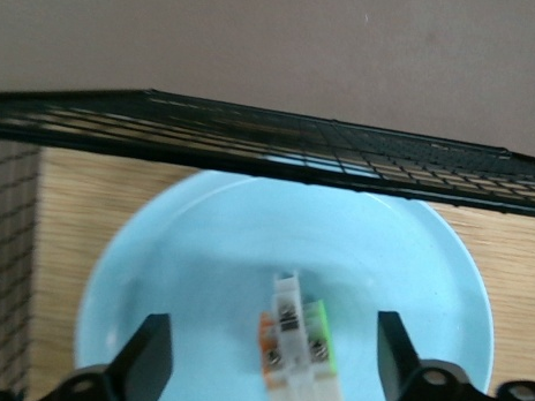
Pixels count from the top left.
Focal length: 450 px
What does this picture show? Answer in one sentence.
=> A small white, orange and green part with metal screws sits over a light blue plate on a wooden surface, with a black wire mesh object in front of the camera and dark gripper fingers at the bottom.
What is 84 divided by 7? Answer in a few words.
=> It is 12.
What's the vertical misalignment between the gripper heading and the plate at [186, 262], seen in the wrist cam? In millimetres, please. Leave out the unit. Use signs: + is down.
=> -12
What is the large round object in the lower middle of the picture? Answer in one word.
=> Plate
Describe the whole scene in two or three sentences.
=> The camera looks down at a light wooden surface with a round, light blue plate on it. A black wire mesh object crosses the upper part of the view, with a plain greyish-brown area behind it. Two dark gripper fingers reach in from the bottom, with a small white, orange and green part between them.
